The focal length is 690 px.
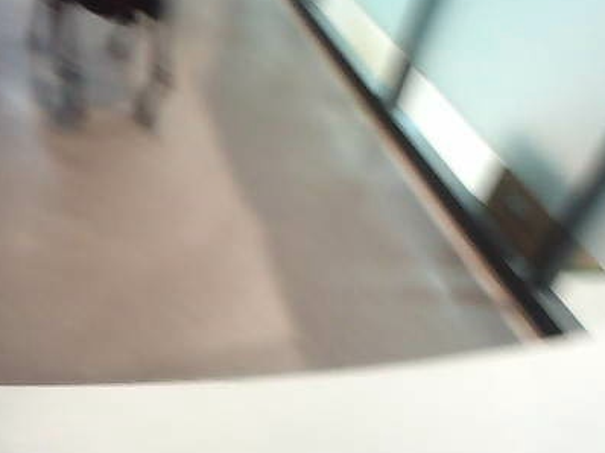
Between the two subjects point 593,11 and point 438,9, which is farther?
point 438,9

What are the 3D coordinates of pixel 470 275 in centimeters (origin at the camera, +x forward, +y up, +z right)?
(193.1, -13.9, 47.0)

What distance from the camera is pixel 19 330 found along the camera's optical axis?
1.352 m

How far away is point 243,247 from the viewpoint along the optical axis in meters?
1.756

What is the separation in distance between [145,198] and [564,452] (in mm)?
1472

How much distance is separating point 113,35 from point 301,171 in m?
0.961

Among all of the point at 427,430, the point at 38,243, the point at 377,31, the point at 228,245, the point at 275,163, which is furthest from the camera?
the point at 377,31

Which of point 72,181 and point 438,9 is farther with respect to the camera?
point 438,9

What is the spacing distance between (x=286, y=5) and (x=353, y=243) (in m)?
1.850

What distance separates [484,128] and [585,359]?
1.578 m

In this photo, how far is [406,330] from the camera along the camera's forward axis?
1664mm

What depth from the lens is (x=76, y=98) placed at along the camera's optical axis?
7.000 feet

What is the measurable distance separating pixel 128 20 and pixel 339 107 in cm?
89.4

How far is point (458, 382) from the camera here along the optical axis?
20.66 inches

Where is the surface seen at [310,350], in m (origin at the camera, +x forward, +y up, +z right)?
(1.521, -0.276, 0.019)

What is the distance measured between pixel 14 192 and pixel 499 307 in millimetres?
1278

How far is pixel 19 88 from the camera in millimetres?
2086

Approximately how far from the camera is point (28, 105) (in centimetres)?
202.8

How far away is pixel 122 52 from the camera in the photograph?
247.4 centimetres

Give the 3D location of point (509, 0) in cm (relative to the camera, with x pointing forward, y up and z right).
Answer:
(200.3, 63.8, 58.7)

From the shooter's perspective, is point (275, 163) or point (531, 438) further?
point (275, 163)

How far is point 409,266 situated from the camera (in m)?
1.885

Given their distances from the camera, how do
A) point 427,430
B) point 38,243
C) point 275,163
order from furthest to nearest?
point 275,163 > point 38,243 > point 427,430
